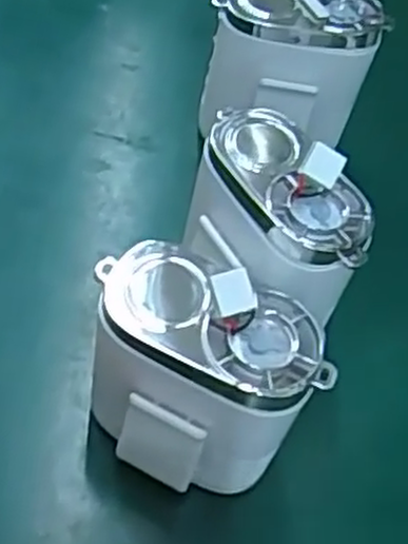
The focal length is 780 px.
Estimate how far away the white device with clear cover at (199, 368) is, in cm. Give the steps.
Edges: (179, 245), (179, 493)
Physical size ≈ 8.0 cm
Size in the image = 493 - 245 = 248 px
Distance = focal length × physical size / size in the image = 780 × 8.0 / 248 = 25.2 cm
